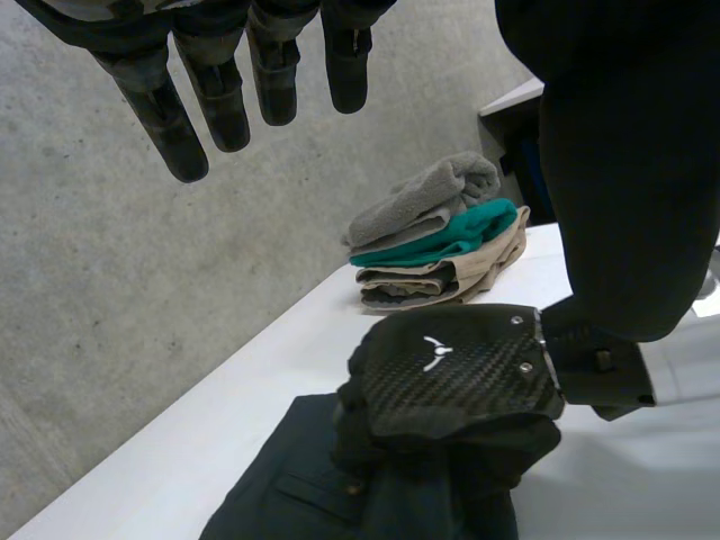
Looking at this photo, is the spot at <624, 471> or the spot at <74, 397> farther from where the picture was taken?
The spot at <74, 397>.
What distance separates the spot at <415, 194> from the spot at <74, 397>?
~53.2 cm.
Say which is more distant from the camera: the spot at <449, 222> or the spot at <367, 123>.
The spot at <367, 123>.
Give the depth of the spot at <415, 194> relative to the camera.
~56.8 cm.
